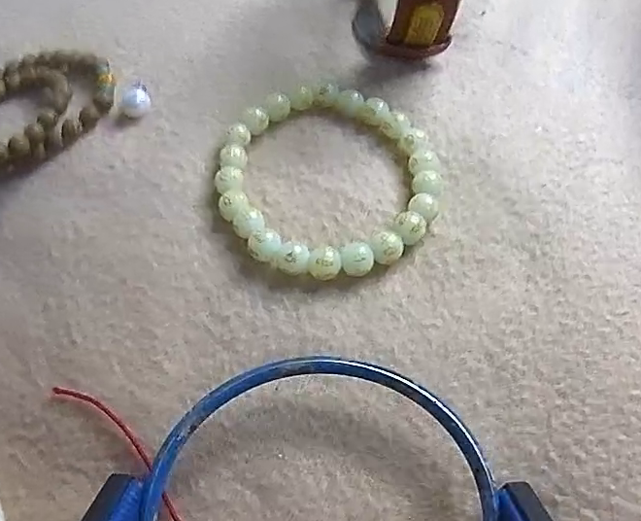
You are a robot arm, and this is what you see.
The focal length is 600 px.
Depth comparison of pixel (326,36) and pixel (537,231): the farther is pixel (326,36).
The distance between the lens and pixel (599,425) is 4.8 in.
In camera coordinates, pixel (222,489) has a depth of 4.7 in.
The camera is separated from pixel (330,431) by 4.9 in.
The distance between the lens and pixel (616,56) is 7.1 in.
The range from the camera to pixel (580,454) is 4.7 in.
